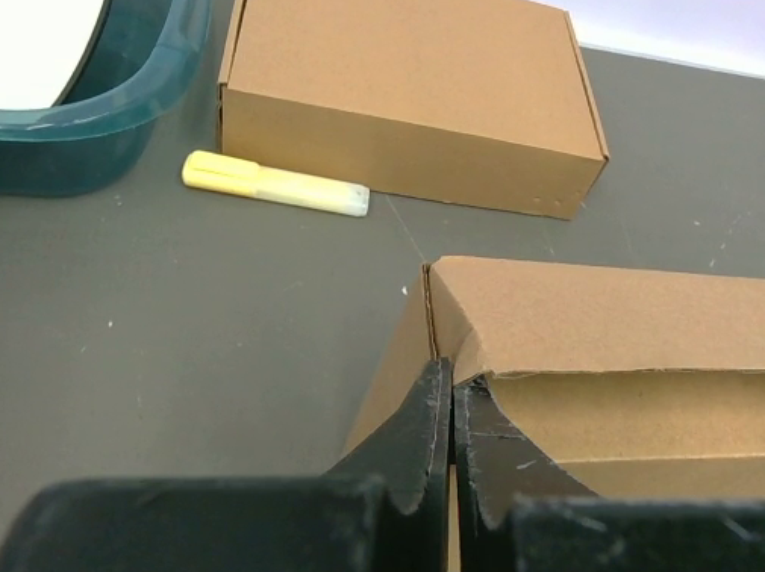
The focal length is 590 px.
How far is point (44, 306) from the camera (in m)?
0.31
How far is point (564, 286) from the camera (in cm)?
17.5
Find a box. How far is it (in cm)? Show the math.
Position in the image: (387, 77)
Opposite edges: (228, 40), (598, 125)
Apparent size = sqrt((598 - 228)^2 + (125 - 40)^2) = 380 px
Real size: about 25.8 cm
Distance from the camera = focal length * real size / apparent size = 590 * 25.8 / 380 = 40.1 cm
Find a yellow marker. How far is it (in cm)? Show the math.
Position in the image: (208, 171)
Opposite edges: (183, 166), (368, 199)
Apparent size = sqrt((368 - 183)^2 + (199 - 166)^2) = 188 px
Real size: about 11.6 cm
Distance from the camera = focal length * real size / apparent size = 590 * 11.6 / 188 = 36.4 cm
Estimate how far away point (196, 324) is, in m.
0.33
